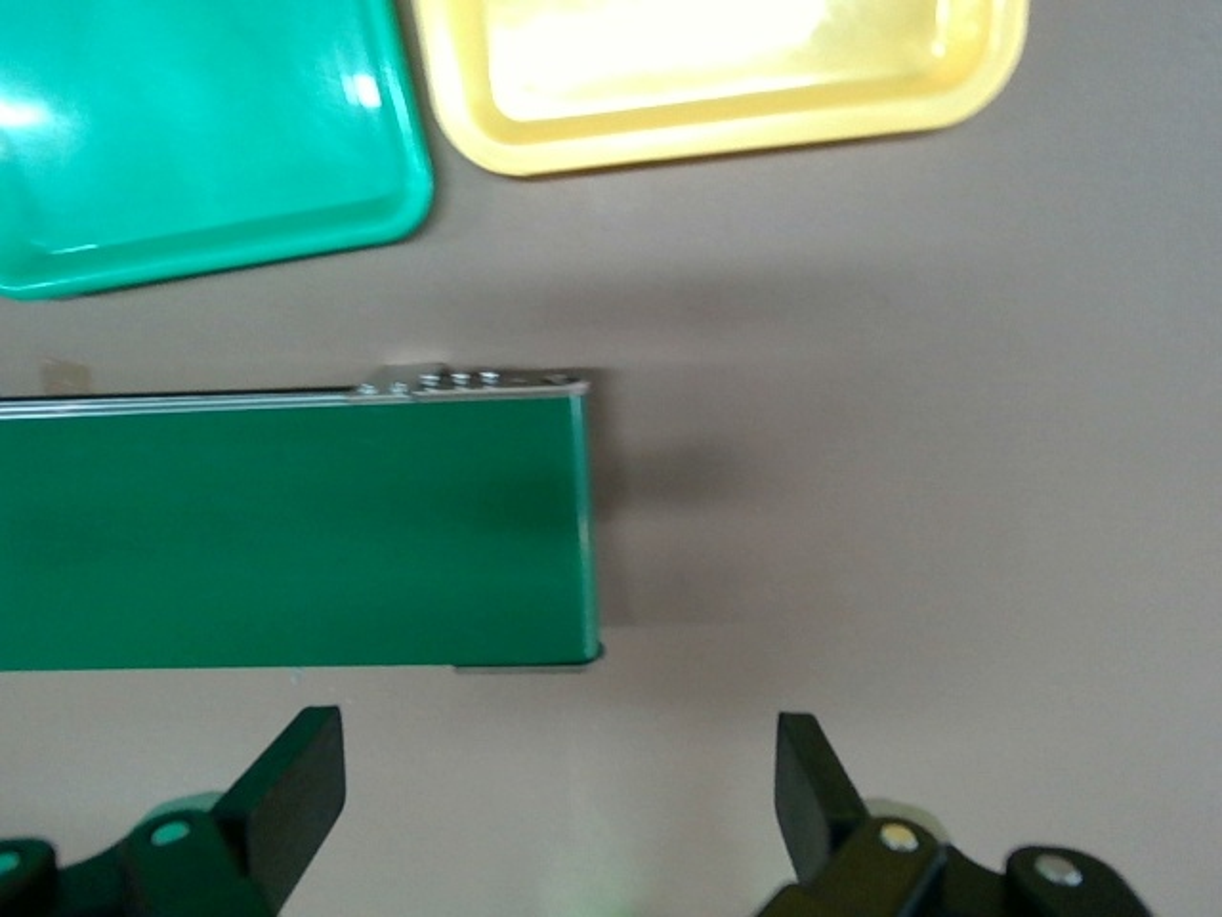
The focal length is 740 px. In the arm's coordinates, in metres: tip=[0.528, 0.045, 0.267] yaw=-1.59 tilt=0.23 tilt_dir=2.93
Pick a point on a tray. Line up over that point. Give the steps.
Tray: pixel (541, 85)
Going straight down, the gripper lands at: (612, 406)
Gap right in the image ≈ -0.033 m
Gap up in the image ≈ 0.164 m
Image right, in the arm's axes = (cos(yaw), sin(yaw)) = (cos(-1.59), sin(-1.59)) = (-0.019, -1.000)
Image up, in the arm's axes = (-sin(yaw), cos(yaw)) = (1.000, -0.019)
Move = gap right × image right + gap up × image up = -0.033 × (-0.019, -1.000) + 0.164 × (1.000, -0.019) = (0.165, 0.030) m
New position = tip + move = (0.528, 0.045) + (0.165, 0.030) = (0.693, 0.075) m
Distance to move = √(0.165² + 0.030²) = 0.168 m
Lined up before moving (within 0.02 m)? 0.168 ≥ 0.02, so no
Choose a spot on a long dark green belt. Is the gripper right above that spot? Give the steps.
Long dark green belt: pixel (396, 520)
Going straight down, the gripper lands at: (612, 406)
Gap right in the image ≈ -0.107 m
Gap up in the image ≈ -0.042 m
Image right, in the arm's axes = (cos(yaw), sin(yaw)) = (cos(-1.59), sin(-1.59)) = (-0.019, -1.000)
Image up, in the arm's axes = (-sin(yaw), cos(yaw)) = (1.000, -0.019)
Move = gap right × image right + gap up × image up = -0.107 × (-0.019, -1.000) + (-0.042) × (1.000, -0.019) = (-0.040, 0.108) m
New position = tip + move = (0.528, 0.045) + (-0.040, 0.108) = (0.488, 0.153) m
Distance to move = √((-0.040)² + 0.108²) = 0.115 m
Lined up (within 0.02 m)? 0.115 ≥ 0.02, so no
